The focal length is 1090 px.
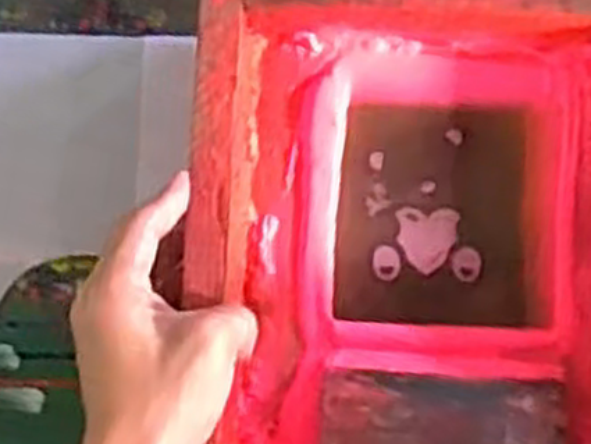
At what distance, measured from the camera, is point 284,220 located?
1.875 feet

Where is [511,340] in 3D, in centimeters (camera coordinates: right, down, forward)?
(11.0, 6.0, 55.4)

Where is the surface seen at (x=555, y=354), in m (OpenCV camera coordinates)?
(0.132, 0.067, 0.550)

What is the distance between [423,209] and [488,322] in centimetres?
6.8

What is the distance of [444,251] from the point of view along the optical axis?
22.38 inches

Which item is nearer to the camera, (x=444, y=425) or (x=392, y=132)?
(x=444, y=425)

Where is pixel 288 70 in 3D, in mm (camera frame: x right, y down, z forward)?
(-4, -81, 582)

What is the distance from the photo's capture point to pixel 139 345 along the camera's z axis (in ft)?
1.573

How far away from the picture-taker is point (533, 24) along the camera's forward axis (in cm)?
54.2

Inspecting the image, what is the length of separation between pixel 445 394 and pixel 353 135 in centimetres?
14.4

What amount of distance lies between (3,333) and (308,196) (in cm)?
17.5

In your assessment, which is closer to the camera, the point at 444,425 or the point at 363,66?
the point at 444,425

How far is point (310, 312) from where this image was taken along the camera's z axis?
565 millimetres

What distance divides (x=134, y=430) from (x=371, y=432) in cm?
11.0

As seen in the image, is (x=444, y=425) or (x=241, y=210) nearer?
(x=444, y=425)

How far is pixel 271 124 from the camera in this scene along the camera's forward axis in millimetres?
579

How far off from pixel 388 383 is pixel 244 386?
76 mm

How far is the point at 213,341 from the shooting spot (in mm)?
478

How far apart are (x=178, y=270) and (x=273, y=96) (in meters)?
0.111

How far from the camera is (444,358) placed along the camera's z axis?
1.812 ft

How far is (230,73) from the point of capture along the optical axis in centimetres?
54.2
